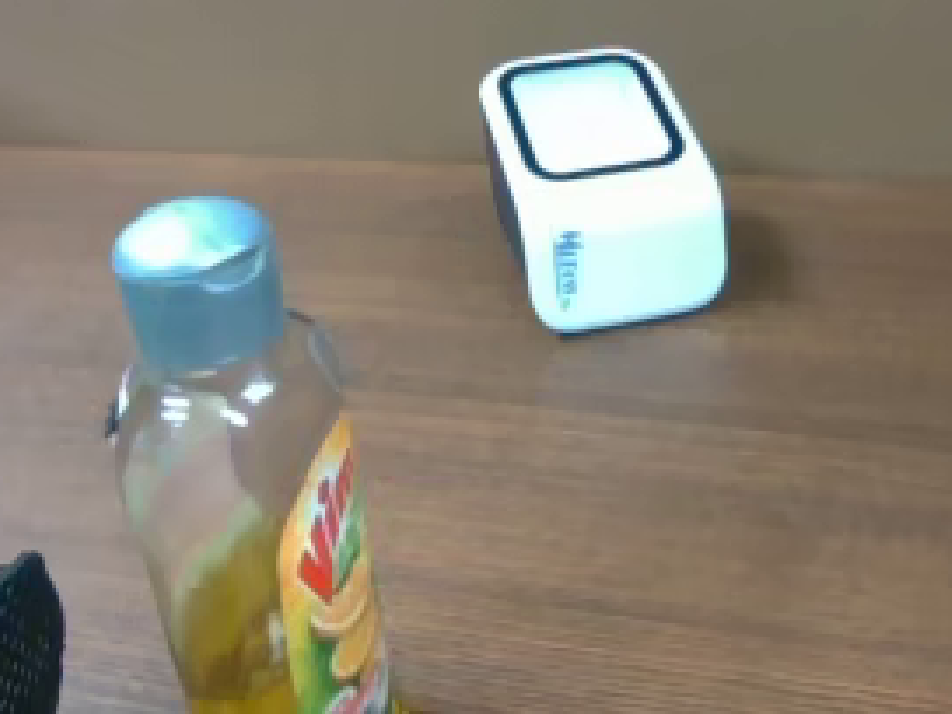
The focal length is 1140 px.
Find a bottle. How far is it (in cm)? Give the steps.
Position in the image: (236, 435)
Edge pixels: (143, 545), (363, 501)
Size in the image = √((363 - 143)² + (545 - 501)²) = 224 px
Real size ≈ 4.5 cm
Depth = focal length × real size / size in the image = 1140 × 4.5 / 224 = 22.9 cm
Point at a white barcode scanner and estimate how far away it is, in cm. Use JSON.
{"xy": [607, 187], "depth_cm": 48.3}
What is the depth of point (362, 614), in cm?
25.7
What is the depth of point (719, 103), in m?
0.62
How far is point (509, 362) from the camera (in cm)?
47.7
